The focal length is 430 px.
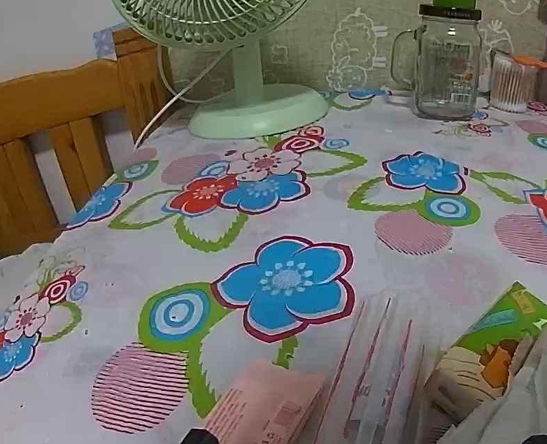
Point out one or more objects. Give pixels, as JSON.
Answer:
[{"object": "clear sleeve", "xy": [377, 390]}]

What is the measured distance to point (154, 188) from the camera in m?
0.396

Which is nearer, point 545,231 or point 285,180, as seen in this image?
point 545,231

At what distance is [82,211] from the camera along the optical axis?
387 millimetres

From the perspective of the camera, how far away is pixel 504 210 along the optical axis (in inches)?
11.52

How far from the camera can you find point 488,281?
0.228 m

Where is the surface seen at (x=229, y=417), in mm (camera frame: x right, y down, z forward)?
(-21, 80, 168)

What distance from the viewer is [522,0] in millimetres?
493

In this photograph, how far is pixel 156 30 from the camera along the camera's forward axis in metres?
0.394

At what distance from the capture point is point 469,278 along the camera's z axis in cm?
23.3

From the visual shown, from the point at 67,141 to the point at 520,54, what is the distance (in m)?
0.717

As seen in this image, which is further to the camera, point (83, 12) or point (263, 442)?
point (83, 12)

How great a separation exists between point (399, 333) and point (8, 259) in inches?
23.72

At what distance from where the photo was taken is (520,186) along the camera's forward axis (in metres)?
0.325

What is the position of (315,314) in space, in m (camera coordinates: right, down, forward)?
(0.022, 0.049, 0.225)

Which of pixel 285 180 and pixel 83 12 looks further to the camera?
pixel 83 12

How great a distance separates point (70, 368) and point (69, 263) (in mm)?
114

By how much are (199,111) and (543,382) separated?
0.488 meters
